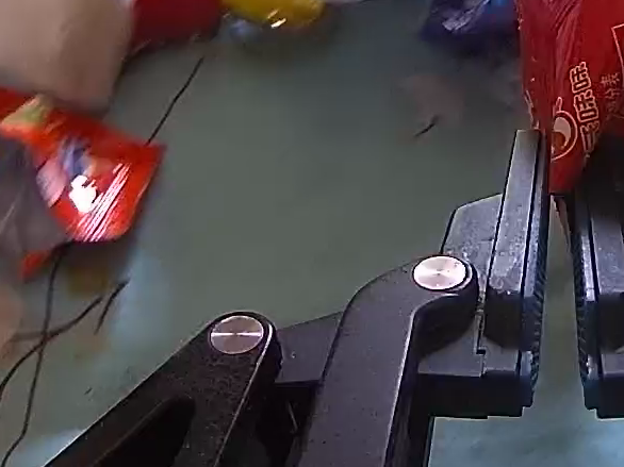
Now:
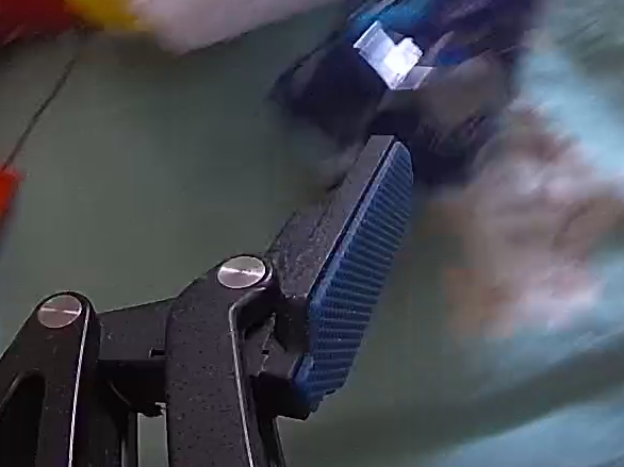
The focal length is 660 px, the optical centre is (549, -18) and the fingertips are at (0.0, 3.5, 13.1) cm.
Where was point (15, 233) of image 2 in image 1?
[164, 188]
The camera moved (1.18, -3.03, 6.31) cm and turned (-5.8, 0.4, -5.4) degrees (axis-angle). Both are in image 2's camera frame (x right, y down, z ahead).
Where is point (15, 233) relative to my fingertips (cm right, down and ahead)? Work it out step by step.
In image 1: (164, 188)
Lens distortion: too large to triangulate
Estimated depth ~ 12.2 cm
Right of the camera ~ -14.2 cm
Down from the camera ~ 6.7 cm
From the fingertips = (right, down, depth) - fingertips = (-14.2, 6.7, 12.2) - (0.0, 3.5, 13.1) = (-14.2, 3.2, -0.9) cm
Between the fingers? no
